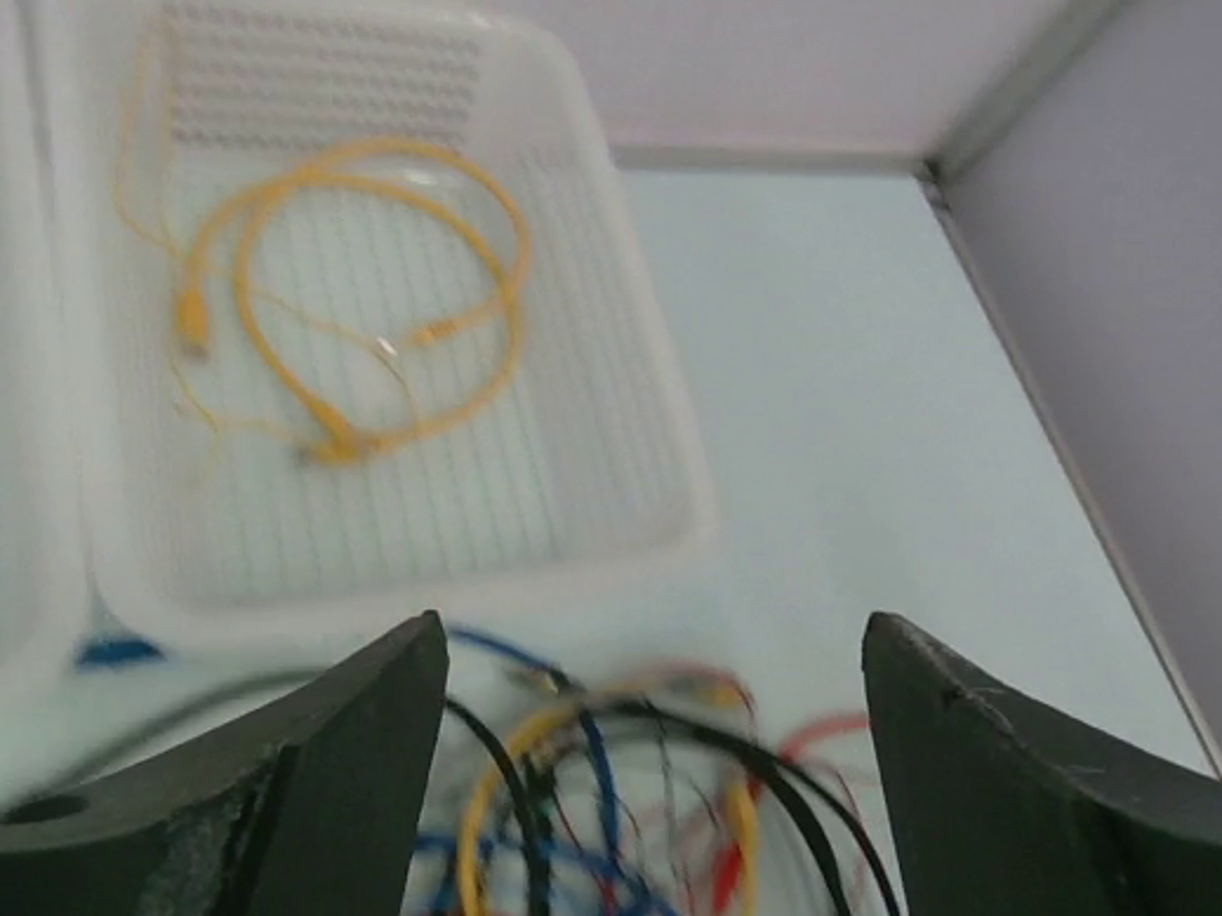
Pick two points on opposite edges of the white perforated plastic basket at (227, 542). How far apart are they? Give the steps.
True size ≈ 26.4 cm
Opposite edges: (68, 315), (639, 253)
Size in pixels = √((639 - 68)² + (315 - 253)²) = 574 px
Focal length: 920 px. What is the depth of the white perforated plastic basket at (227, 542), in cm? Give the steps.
Depth = focal length · true size / size in pixels = 920 · 26.4 / 574 = 42.3 cm
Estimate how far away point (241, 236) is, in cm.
50.3
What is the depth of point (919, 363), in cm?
70.3
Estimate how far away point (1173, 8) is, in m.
0.66
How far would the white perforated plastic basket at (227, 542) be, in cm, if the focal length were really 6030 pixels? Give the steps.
Depth = focal length · true size / size in pixels = 6030 · 26.4 / 574 = 277.3 cm
